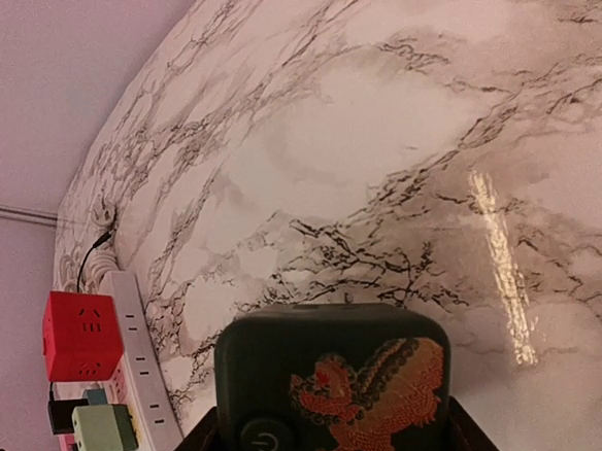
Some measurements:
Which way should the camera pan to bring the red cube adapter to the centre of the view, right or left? left
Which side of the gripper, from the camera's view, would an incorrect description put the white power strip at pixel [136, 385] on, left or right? right
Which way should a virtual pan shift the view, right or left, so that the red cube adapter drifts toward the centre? left
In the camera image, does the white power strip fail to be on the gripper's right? yes
